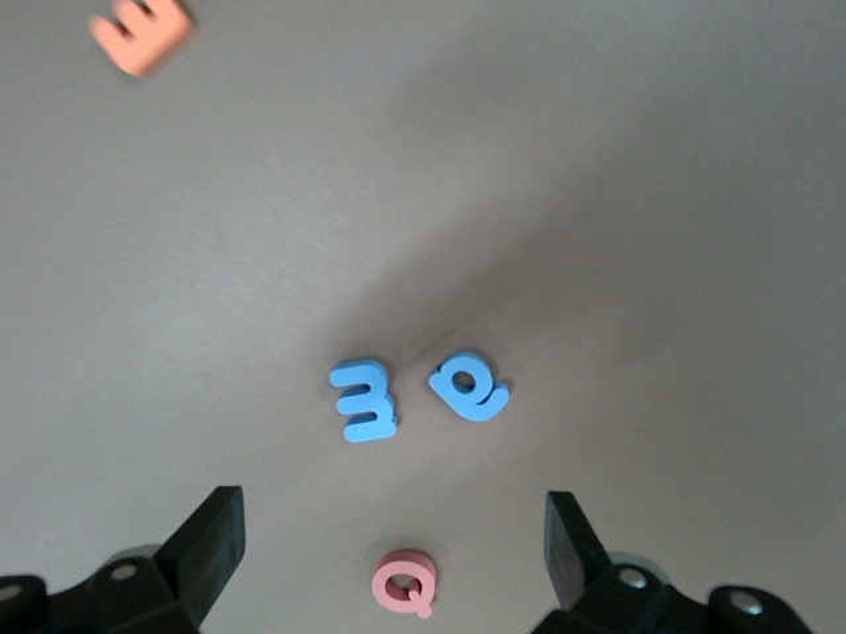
[request] To start with the rightmost of the two items in the image, which should the arm pick up, the orange letter at (153, 29) or the blue letter at (368, 402)?
[reply] the blue letter
[request] From the camera's view, is it false that the orange letter at (153, 29) is to the right of the gripper?
[reply] yes
[request] A horizontal line sweeps up the photo from the bottom edge. Which of the orange letter at (153, 29) or the blue letter at (368, 402) does it touch first?
[reply] the blue letter
